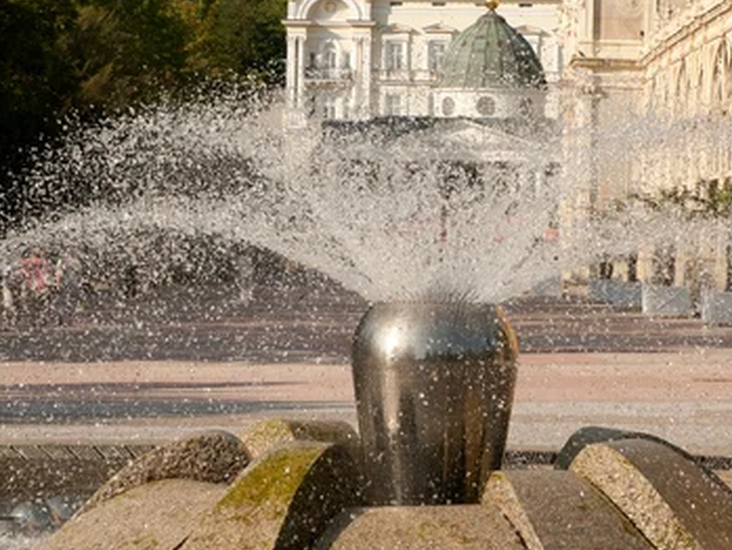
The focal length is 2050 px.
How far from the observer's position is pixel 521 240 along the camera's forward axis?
35.5 feet

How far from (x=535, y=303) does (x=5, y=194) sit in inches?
721

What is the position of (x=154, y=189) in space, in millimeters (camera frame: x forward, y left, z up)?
(67888, 6973, 2798)

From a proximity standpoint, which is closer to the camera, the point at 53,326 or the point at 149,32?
the point at 53,326

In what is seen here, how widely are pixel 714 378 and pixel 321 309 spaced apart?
27.6 metres

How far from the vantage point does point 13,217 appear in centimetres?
5421

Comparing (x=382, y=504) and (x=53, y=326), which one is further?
(x=53, y=326)

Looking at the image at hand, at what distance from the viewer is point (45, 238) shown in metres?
55.5

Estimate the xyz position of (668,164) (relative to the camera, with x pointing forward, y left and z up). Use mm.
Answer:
(73609, -10871, 3965)

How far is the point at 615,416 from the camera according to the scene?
1987cm

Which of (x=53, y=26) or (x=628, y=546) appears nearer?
(x=628, y=546)

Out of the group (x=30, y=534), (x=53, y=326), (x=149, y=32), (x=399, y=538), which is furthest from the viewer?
(x=149, y=32)

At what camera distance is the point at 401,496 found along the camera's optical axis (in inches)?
368

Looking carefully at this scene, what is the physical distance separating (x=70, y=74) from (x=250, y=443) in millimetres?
47372

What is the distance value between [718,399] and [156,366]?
8473 millimetres

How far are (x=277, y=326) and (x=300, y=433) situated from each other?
107 ft

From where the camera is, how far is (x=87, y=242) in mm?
70164

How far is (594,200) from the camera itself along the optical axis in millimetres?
78559

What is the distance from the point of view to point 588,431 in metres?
9.75

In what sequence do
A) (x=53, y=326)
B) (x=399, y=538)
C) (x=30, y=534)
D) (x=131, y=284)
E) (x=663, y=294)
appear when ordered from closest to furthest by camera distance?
(x=399, y=538) → (x=30, y=534) → (x=53, y=326) → (x=663, y=294) → (x=131, y=284)

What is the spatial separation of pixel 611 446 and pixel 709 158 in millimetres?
56903

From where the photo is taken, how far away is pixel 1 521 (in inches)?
468

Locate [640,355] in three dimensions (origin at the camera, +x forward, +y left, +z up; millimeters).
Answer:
(32127, -4314, -1269)
